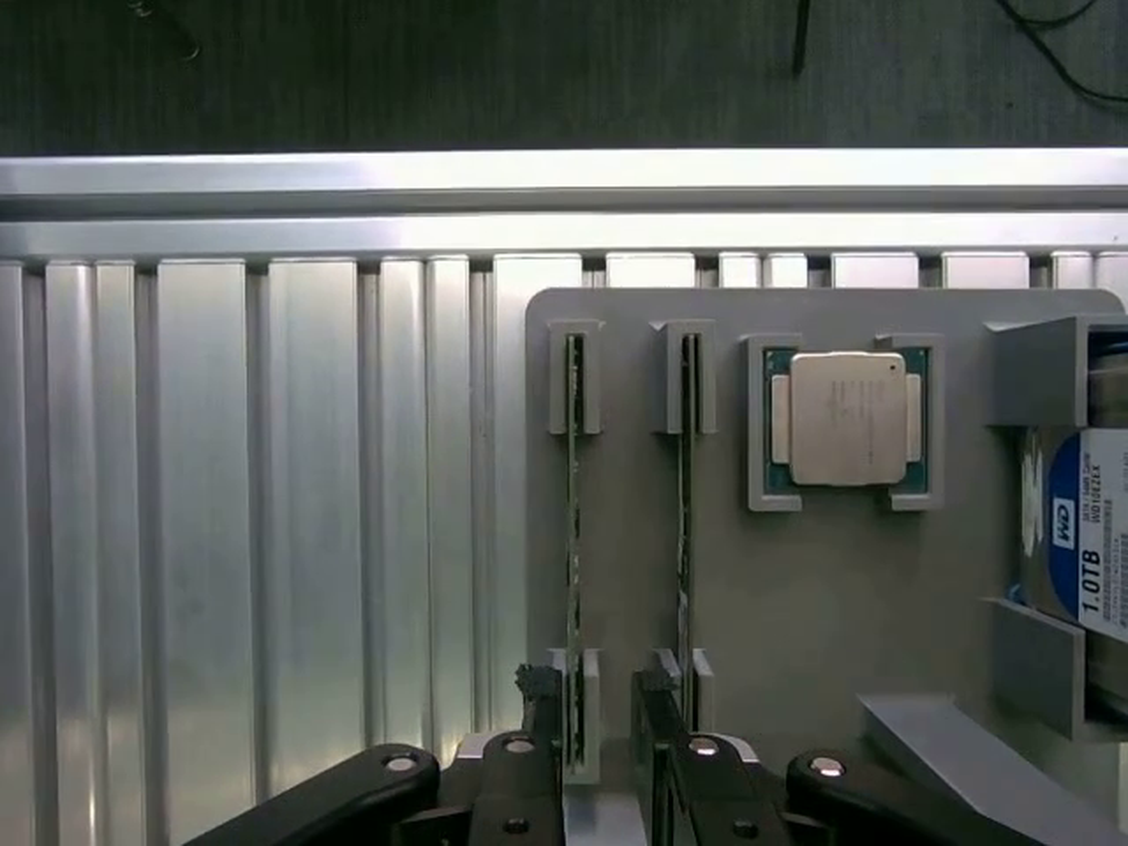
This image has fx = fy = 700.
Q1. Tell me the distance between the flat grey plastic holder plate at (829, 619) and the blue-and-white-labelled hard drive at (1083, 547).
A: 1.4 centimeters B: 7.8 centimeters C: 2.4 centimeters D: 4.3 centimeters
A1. B

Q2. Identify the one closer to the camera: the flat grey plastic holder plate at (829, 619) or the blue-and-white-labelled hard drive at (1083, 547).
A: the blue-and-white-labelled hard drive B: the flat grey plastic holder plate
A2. A

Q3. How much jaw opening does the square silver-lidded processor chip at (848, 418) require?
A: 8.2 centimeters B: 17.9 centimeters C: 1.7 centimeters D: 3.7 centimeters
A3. D

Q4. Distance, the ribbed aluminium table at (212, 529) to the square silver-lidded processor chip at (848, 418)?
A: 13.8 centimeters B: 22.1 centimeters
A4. B

